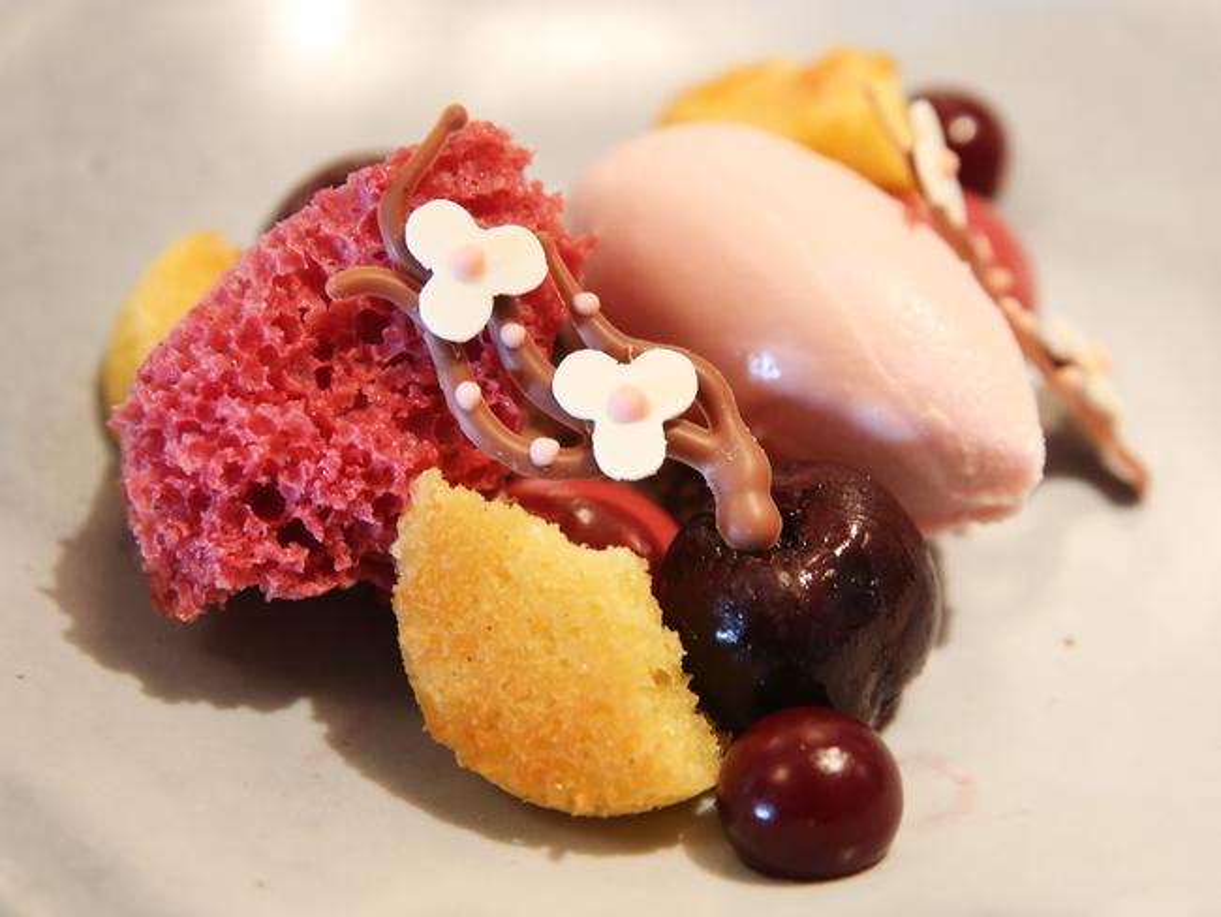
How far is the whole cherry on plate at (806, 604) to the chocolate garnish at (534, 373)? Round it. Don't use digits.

three centimetres

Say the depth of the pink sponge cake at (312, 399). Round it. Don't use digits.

nineteen centimetres

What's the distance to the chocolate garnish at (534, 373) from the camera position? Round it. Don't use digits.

nineteen centimetres

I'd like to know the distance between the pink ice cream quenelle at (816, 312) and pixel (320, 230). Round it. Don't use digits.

five centimetres

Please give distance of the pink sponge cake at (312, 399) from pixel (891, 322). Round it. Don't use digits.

five centimetres

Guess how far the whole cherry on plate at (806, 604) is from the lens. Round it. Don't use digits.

eighteen centimetres

